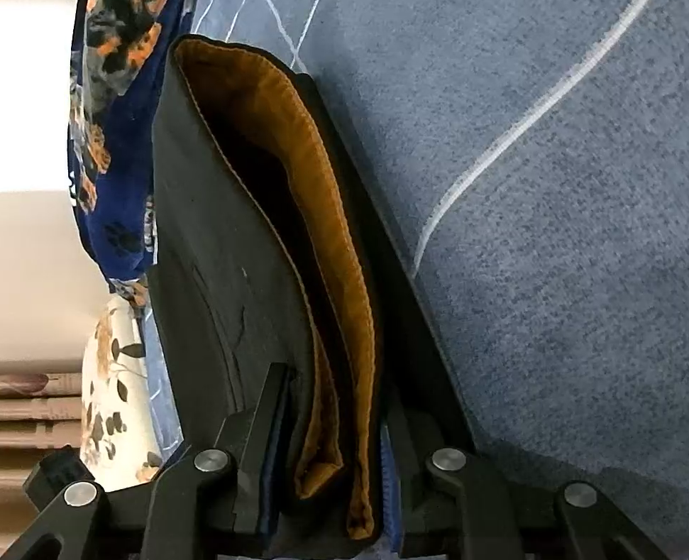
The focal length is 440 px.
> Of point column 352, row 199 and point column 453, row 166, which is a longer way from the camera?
That would be point column 352, row 199.
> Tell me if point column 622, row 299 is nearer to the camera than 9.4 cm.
Yes
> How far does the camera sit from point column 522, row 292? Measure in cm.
Looks like 8.6 cm.
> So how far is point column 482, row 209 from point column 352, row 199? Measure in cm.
Somewhere around 5.2 cm.
